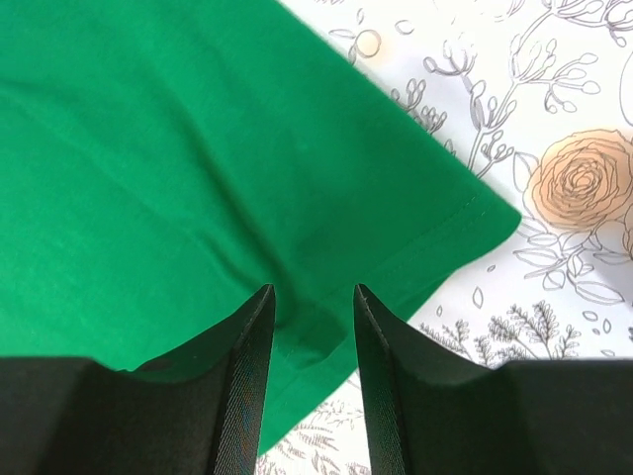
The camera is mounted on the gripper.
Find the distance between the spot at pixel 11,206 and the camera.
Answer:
Around 7.6 inches
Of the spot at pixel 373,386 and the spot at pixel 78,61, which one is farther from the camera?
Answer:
The spot at pixel 78,61
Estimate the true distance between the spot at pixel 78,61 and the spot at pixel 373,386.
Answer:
Around 6.6 inches
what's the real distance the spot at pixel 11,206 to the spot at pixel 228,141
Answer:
Around 4.9 inches
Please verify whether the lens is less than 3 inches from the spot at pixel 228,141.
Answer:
No
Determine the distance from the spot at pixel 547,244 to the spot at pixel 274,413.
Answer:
Around 6.3 inches
